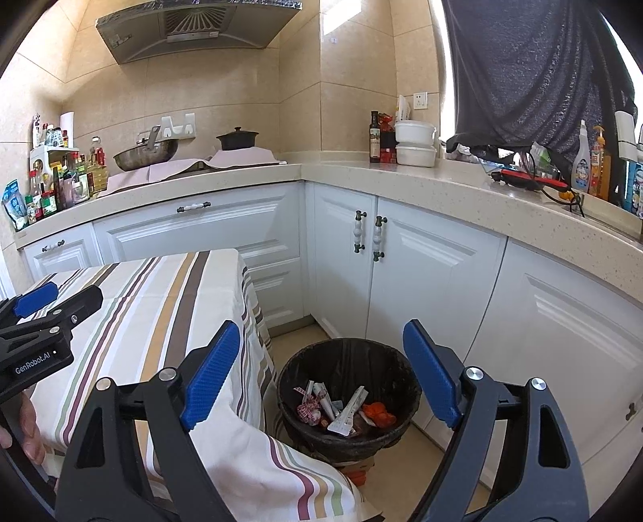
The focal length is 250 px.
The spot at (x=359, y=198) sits 65.6 cm from the camera.
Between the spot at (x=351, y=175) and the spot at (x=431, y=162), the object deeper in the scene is the spot at (x=431, y=162).
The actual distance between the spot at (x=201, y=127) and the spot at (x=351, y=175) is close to 98.0 cm.
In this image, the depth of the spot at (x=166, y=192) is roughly 66.0 cm.
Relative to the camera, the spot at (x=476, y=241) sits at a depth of 38.4 cm.
